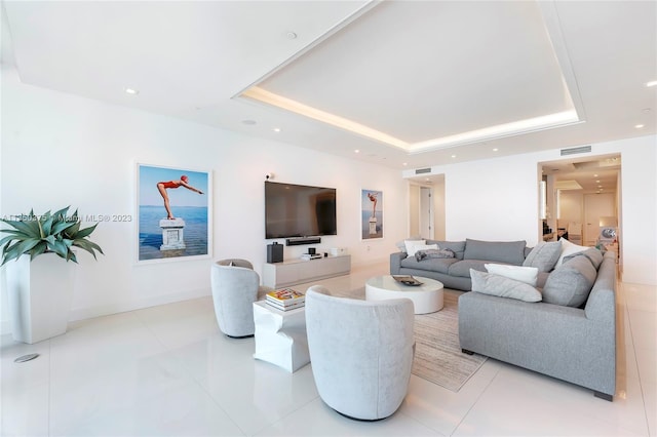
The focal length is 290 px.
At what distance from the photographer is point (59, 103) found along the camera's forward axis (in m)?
3.40

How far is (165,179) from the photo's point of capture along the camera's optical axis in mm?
4164

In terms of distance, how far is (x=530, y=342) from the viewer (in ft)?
7.29

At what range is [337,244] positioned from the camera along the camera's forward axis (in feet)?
21.9

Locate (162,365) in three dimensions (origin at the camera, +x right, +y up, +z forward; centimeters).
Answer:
(-142, -126, 247)

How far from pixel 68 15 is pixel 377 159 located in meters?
5.83

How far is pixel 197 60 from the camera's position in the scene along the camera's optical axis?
2672mm

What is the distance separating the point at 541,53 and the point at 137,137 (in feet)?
16.0

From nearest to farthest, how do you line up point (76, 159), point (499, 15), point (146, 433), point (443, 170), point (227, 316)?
point (146, 433) → point (499, 15) → point (227, 316) → point (76, 159) → point (443, 170)

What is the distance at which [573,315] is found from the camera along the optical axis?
2072mm

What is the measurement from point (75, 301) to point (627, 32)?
6136 millimetres

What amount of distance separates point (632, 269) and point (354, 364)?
6.47 metres

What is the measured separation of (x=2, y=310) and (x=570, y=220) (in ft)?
56.4

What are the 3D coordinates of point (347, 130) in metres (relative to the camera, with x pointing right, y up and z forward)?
(0.32, 1.48, 4.88)

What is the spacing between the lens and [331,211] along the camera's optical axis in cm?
642

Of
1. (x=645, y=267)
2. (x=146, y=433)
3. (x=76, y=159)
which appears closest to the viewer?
(x=146, y=433)

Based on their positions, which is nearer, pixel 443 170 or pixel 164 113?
pixel 164 113

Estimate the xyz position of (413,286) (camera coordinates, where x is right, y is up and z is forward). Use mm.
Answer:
(1137, -916, 3871)

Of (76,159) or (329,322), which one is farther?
(76,159)

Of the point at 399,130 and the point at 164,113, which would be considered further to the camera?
the point at 399,130

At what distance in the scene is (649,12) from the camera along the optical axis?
6.75ft

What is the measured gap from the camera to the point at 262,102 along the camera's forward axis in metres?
3.75

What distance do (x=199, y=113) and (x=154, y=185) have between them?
119cm
